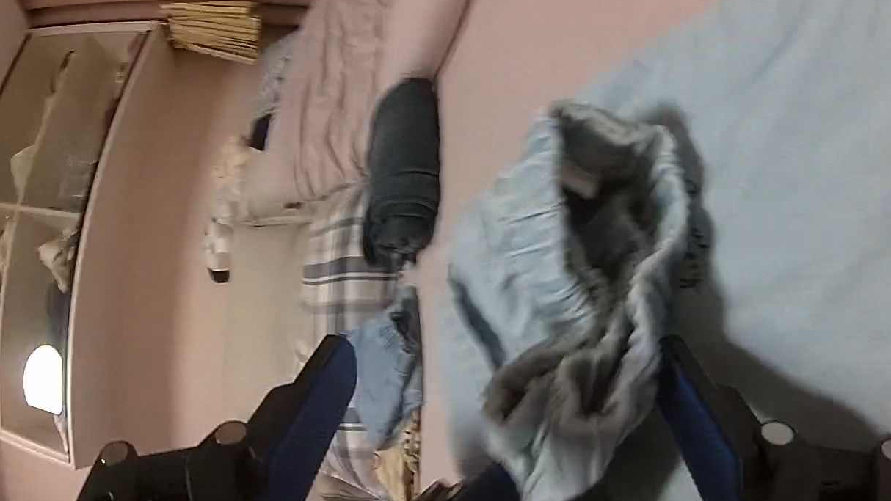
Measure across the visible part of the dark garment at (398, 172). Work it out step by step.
Actual size ≈ 8.4 cm
Opposite edges: (367, 171), (438, 175)
Size in pixels = √((438 - 367)² + (175 - 171)²) = 71 px
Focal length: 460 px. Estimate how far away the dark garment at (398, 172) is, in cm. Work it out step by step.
Depth = focal length · actual size / size in pixels = 460 · 8.4 / 71 = 54.4 cm
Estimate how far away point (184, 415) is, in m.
1.207
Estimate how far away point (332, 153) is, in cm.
87.2
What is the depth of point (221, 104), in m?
1.362
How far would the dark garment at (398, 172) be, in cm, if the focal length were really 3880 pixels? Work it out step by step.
Depth = focal length · actual size / size in pixels = 3880 · 8.4 / 71 = 459.0 cm
